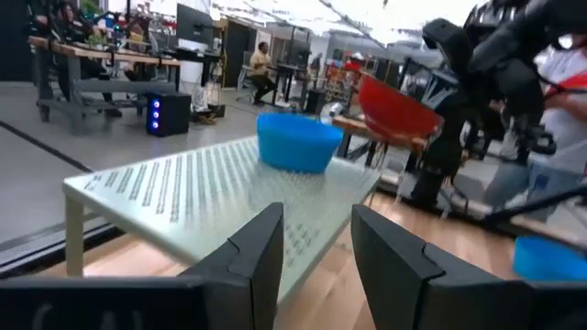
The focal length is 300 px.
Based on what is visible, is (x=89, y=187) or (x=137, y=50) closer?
(x=89, y=187)

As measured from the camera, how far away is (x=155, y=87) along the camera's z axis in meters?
3.475

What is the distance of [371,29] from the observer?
3.758 metres

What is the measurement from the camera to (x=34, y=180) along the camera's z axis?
6.705 ft

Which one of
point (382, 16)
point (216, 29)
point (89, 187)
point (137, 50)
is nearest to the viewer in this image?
point (89, 187)

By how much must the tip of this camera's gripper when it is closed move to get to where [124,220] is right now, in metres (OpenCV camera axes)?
(-0.139, 0.021, 0.113)

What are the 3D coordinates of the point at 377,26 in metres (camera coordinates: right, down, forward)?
(1.032, -1.780, 3.716)

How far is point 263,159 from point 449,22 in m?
0.288

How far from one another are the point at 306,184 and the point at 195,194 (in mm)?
132

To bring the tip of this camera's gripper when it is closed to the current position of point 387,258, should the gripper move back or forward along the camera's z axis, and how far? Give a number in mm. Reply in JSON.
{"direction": "back", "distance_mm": 33}

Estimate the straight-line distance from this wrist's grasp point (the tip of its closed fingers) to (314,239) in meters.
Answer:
0.142

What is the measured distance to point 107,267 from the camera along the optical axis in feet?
1.154

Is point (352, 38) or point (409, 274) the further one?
point (352, 38)

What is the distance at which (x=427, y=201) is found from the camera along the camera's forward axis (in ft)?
2.378

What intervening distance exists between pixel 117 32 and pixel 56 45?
0.581 metres

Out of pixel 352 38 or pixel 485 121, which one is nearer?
pixel 485 121

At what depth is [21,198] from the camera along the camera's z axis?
1811mm

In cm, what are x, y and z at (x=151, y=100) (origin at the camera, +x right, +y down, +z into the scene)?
(-164.6, -77.0, 338.6)

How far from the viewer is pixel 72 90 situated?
2860 millimetres

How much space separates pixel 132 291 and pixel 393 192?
78.7 centimetres

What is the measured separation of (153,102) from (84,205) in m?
3.551

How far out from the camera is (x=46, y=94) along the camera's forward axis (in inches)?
118.42

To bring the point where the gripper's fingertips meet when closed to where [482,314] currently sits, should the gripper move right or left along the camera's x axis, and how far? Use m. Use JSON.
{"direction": "right", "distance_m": 0.018}

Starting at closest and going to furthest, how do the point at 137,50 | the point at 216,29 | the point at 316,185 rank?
the point at 316,185 < the point at 137,50 < the point at 216,29

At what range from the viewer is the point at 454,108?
0.400m

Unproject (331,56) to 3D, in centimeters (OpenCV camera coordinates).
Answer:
(50.4, -155.2, 413.7)

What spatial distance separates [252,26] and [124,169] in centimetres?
471.3
